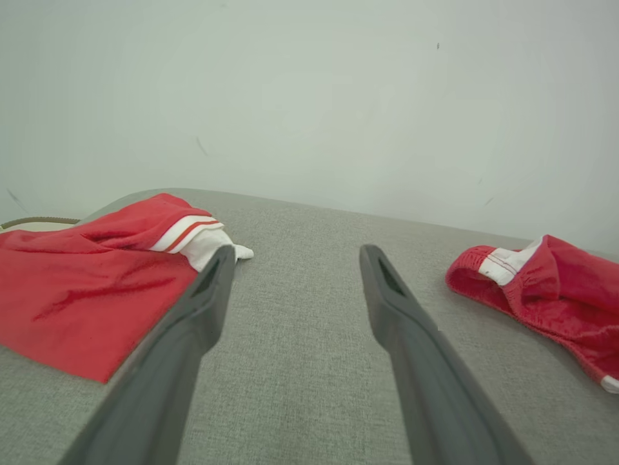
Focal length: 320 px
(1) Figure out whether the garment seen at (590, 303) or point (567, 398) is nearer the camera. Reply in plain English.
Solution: That would be point (567, 398).
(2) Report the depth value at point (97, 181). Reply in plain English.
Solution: About 0.613 m.
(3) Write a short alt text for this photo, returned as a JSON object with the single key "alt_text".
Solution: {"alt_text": "Two open gripper fingers above a grey surface with red and white fabric lying on either side, in front of a pale wall."}
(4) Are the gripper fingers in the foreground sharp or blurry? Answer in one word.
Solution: Blurry
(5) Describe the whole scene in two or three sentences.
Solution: Two pieces of red fabric with white trim lie crumpled on a grey, textured surface, one on the left and one on the right. A plain pale wall with a few small marks rises behind them. Two dark gripper fingers reach in from the bottom of the view, with nothing held between them.
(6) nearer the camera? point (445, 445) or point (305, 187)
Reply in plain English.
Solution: Should be point (445, 445).
